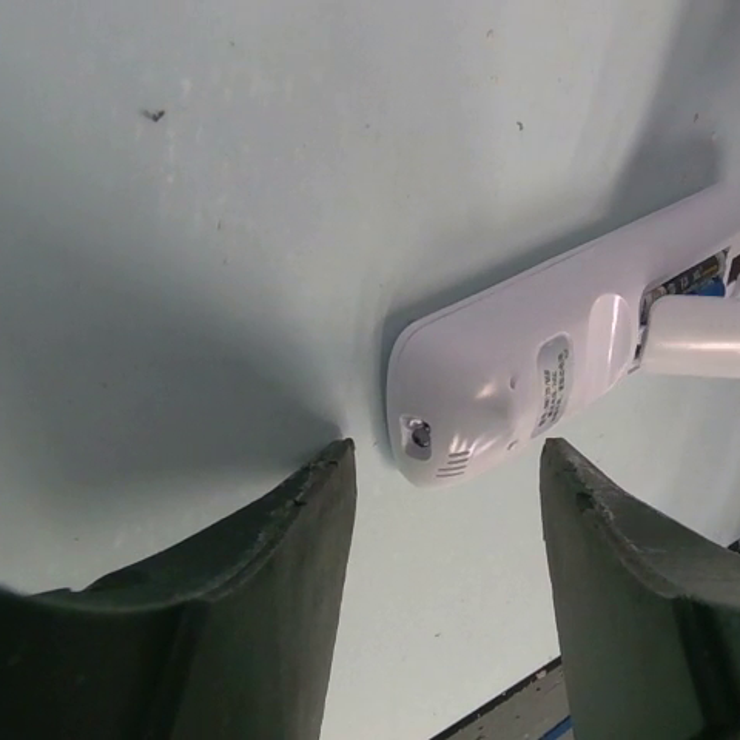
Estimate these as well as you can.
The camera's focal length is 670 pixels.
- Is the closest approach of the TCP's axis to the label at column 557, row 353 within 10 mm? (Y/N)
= N.
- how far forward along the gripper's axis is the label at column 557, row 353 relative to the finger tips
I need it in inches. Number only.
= 0.8
